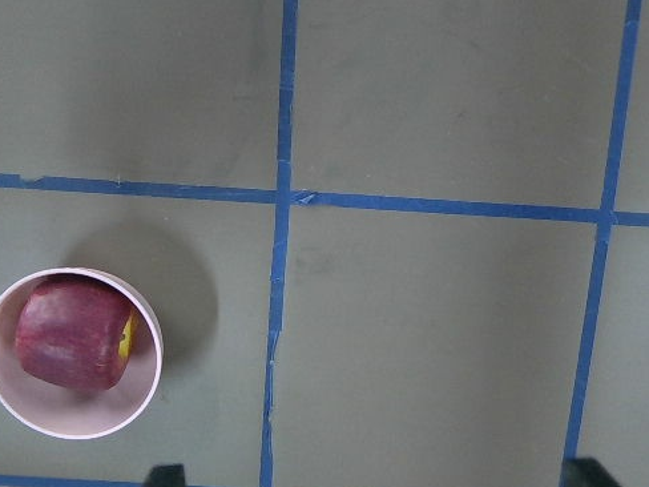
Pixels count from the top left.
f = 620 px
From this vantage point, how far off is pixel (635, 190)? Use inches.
17 in
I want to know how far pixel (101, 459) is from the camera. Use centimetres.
48 cm
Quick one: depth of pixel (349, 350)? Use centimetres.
46 cm
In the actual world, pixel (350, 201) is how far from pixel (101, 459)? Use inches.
11 in
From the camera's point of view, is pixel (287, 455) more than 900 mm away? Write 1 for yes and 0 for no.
0
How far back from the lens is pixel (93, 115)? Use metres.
0.43 m
